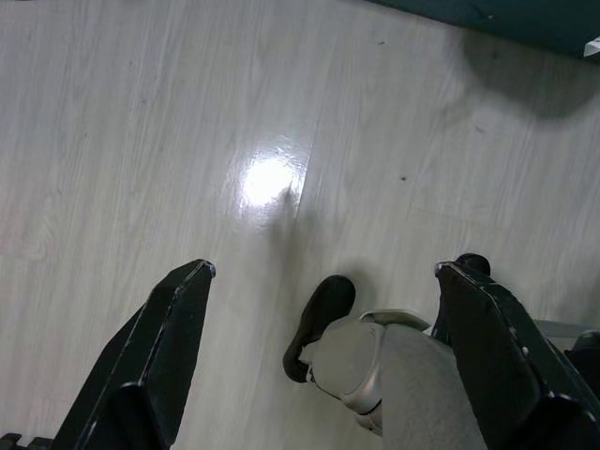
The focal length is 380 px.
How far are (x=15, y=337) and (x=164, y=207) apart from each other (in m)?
0.33

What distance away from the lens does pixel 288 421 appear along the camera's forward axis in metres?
0.67

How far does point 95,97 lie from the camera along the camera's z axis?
0.63 metres

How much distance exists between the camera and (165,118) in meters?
0.64

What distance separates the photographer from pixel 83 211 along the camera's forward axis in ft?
2.08

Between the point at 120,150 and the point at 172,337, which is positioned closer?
the point at 172,337

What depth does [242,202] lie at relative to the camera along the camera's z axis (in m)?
0.65

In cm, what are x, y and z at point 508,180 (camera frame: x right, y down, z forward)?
(35.7, -7.9, 67.0)

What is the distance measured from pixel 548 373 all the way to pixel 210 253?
2.013 feet

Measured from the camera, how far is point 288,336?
66.5 cm

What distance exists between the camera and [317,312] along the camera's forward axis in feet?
2.11

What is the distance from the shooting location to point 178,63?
0.64 m

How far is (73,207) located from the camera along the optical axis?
2.078 feet

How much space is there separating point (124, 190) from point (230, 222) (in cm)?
18.1

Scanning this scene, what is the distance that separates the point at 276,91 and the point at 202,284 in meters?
0.58

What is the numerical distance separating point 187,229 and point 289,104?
266 millimetres

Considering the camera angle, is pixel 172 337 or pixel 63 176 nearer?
pixel 172 337

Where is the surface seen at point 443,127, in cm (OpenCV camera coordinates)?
(23.9, -16.6, 65.5)

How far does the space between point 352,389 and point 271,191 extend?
0.40 meters

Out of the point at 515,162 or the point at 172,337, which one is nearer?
the point at 172,337

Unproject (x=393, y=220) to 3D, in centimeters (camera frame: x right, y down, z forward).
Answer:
(15.4, -0.9, 66.3)
